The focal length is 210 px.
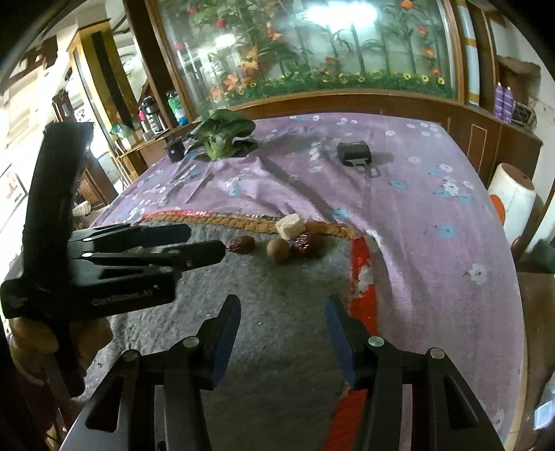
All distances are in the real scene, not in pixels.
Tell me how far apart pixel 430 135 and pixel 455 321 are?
1.312ft

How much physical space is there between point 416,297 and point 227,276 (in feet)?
0.574

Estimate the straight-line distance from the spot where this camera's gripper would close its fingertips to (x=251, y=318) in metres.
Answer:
0.053

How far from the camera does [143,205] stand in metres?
0.407

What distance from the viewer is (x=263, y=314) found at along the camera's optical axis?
170mm

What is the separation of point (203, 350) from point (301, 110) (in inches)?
52.09

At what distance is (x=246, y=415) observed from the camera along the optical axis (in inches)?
4.52

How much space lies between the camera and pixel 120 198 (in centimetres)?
49.6

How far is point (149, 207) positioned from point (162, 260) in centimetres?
34.2

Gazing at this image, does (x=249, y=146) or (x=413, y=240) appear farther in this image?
(x=249, y=146)

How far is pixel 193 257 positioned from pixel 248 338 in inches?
3.02

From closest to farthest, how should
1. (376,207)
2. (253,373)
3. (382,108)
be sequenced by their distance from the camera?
(253,373)
(376,207)
(382,108)

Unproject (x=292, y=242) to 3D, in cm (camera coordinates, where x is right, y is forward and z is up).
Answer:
(1.2, 19.7, 0.4)

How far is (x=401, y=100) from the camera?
0.825m

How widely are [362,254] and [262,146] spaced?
360 millimetres

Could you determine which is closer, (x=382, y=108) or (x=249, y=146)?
(x=249, y=146)

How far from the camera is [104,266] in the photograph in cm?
8.6

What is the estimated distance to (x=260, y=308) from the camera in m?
0.175

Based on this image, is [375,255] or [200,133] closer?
[375,255]

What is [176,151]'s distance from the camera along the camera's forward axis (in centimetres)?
53.6

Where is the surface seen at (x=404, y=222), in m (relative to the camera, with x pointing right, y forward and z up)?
(0.135, 0.201, 0.026)

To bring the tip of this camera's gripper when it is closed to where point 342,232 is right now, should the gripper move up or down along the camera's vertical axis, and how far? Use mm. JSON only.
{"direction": "up", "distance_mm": 50}

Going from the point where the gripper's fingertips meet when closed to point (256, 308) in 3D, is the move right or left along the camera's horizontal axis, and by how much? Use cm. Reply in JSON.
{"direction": "left", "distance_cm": 2.1}

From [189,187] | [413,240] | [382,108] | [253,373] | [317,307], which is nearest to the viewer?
[253,373]

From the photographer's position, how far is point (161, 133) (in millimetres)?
1402

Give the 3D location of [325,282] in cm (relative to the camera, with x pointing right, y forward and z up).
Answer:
(3.8, 17.4, -3.0)

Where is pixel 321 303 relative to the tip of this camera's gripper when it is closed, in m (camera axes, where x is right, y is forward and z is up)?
(0.032, 0.034, -0.008)
